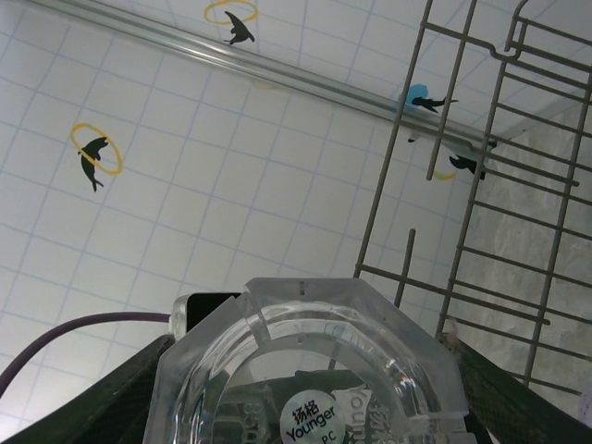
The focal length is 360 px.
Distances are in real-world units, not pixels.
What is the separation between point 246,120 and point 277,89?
0.084 metres

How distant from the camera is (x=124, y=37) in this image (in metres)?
0.651

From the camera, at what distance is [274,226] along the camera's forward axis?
2.119 ft

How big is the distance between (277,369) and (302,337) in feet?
0.034

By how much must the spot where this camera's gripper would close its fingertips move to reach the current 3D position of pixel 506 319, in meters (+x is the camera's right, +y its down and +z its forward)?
(0.259, 0.088, 0.358)

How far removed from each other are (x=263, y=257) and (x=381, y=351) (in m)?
0.555

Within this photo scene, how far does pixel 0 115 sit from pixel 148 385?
77.0 centimetres

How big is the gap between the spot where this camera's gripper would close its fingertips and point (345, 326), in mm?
12

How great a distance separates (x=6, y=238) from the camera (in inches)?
23.81

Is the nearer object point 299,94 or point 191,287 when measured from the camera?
point 191,287

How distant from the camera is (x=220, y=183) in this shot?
64.5 cm

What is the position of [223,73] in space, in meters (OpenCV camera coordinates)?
(-0.140, -0.274, 0.664)

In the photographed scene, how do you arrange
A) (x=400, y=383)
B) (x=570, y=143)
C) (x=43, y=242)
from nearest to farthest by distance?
1. (x=400, y=383)
2. (x=570, y=143)
3. (x=43, y=242)

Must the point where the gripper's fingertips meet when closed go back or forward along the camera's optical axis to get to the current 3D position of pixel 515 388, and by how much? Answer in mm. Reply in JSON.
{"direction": "back", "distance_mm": 33}

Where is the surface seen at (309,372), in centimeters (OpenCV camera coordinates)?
(0.3, 3.9, 9.4)

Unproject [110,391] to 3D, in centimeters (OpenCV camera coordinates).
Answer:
(-3.3, 3.0, 6.3)

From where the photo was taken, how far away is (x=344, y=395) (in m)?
0.091

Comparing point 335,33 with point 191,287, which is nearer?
point 335,33

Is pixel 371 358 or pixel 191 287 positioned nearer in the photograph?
pixel 371 358

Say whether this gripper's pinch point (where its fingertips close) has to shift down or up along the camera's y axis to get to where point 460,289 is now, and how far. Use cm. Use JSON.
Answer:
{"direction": "down", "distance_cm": 7.6}

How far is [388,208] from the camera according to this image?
665mm

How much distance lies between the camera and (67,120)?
0.632 meters

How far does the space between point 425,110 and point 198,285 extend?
509mm

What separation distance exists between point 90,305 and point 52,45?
0.467 meters

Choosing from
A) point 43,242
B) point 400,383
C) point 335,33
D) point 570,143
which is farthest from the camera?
point 43,242

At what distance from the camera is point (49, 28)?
643 mm

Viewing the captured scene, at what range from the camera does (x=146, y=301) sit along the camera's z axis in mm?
614
